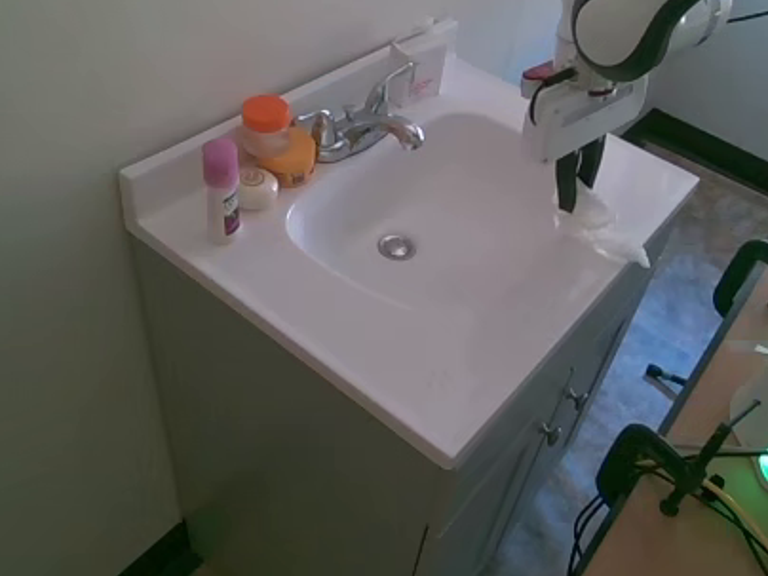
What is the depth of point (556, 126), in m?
0.826
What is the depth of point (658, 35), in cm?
66.1
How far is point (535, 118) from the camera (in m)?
0.821
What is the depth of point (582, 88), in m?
0.835
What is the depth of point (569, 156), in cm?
89.2
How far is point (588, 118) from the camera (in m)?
0.866
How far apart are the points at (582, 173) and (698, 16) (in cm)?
28.0
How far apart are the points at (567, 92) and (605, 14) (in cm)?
15.2
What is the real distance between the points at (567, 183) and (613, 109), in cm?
10.3
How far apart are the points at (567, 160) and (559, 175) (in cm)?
3.0
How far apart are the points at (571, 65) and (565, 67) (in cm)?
0.8
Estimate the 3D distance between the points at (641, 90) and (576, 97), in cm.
13.6
